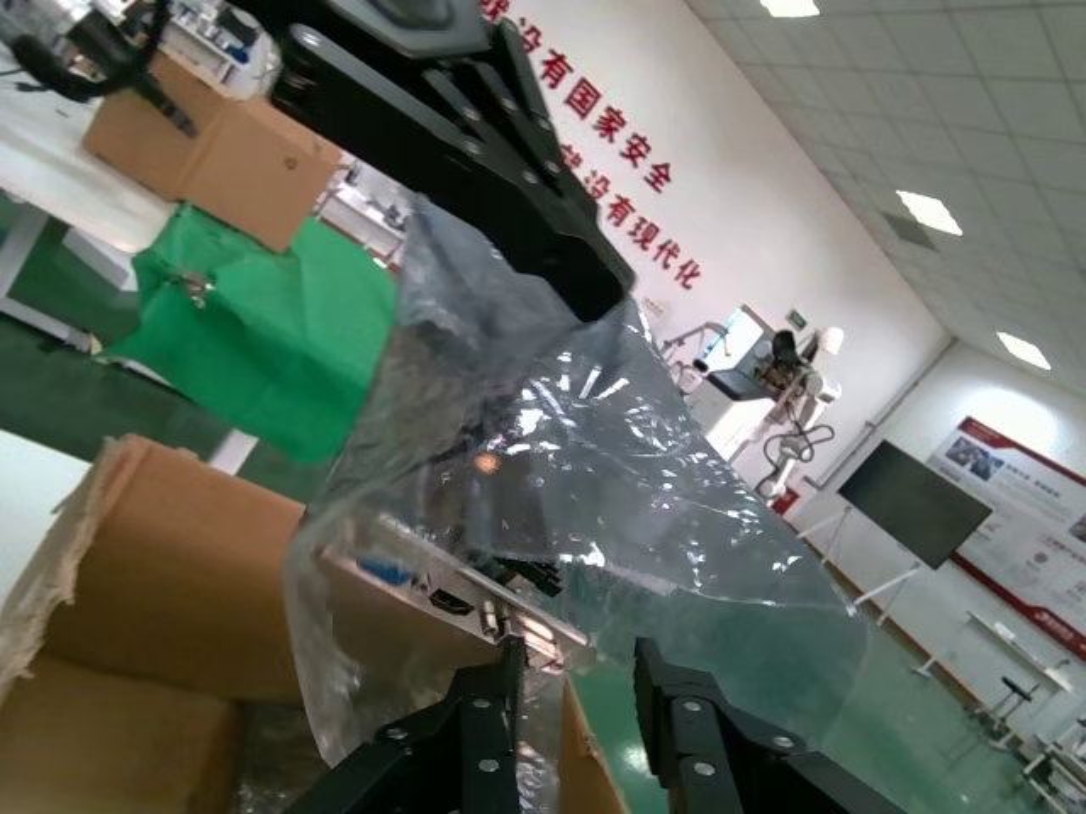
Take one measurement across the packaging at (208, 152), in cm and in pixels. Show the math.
Physical span ≈ 18.3 cm
Edges: (185, 200), (236, 99)
Span in the image = √((236 − 185)² + (200 − 99)²) = 113 px
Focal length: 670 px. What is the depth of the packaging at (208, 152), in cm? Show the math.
Depth = focal length × physical span / span in the image = 670 × 18.3 / 113 = 108.5 cm
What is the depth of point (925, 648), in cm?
594.5
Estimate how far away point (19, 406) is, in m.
1.667
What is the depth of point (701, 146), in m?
5.858
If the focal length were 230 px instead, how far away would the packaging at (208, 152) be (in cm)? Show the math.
Depth = focal length × physical span / span in the image = 230 × 18.3 / 113 = 37.2 cm
